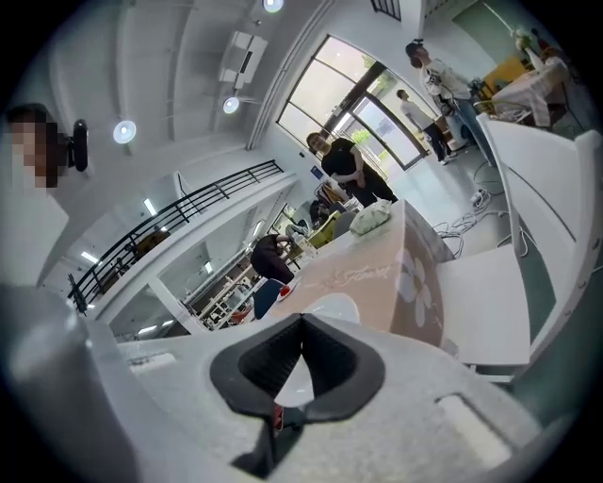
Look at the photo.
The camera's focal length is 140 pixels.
Between the point at (293, 255) and the plate @ (326, 308), which is nearer the lens? Format: JSON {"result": "plate @ (326, 308)"}
Between the point at (342, 360) and the point at (213, 123), which is nearer the lens? Format: JSON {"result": "point at (342, 360)"}
Between the point at (304, 179) and the point at (311, 111), which is nearer the lens? Format: JSON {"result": "point at (311, 111)"}
Between the point at (252, 137) and the point at (220, 208), which is nearer the lens? Format: JSON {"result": "point at (220, 208)"}
